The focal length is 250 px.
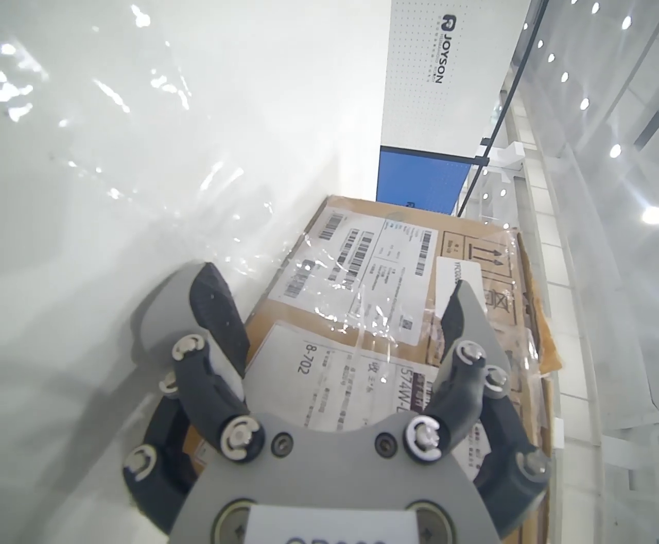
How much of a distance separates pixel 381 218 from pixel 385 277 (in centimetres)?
6.3

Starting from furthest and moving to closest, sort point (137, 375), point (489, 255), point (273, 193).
point (489, 255), point (273, 193), point (137, 375)

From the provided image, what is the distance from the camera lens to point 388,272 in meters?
0.170

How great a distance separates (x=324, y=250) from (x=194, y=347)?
12.1 centimetres

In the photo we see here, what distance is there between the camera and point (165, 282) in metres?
0.088

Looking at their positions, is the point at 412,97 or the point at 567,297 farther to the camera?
the point at 567,297

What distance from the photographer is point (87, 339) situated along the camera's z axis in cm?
6.7

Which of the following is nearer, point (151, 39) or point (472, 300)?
point (151, 39)

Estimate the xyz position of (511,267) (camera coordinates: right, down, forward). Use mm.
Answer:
(123, -3, 170)

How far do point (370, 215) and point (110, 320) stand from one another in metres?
0.180

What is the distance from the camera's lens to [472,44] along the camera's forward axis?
4.847 feet

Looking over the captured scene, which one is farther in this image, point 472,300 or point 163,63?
point 472,300

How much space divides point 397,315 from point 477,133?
233.5 cm

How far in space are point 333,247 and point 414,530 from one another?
0.159 metres

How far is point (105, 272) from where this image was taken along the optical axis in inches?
2.68

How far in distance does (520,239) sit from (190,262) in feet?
0.727

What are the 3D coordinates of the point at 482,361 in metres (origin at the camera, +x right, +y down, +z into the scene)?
(0.047, 0.029, 0.078)

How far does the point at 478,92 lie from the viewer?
168.0cm

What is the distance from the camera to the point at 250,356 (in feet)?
0.445

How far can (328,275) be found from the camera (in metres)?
0.169

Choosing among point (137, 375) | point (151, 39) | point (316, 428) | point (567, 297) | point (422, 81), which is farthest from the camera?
point (567, 297)

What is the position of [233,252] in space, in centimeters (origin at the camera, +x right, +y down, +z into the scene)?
(-5.1, -1.0, 12.2)

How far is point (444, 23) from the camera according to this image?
4.748ft
